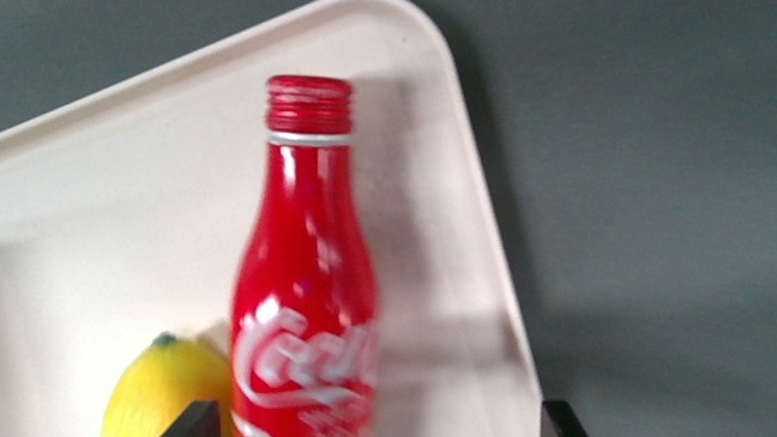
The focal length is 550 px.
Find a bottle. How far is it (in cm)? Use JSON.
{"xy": [303, 347], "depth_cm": 17.3}
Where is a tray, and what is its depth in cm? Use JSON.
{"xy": [106, 213], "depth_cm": 25.1}
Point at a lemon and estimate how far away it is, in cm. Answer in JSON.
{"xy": [174, 372], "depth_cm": 20.9}
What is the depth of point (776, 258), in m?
0.182
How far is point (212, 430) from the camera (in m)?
0.136
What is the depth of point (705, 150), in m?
0.182
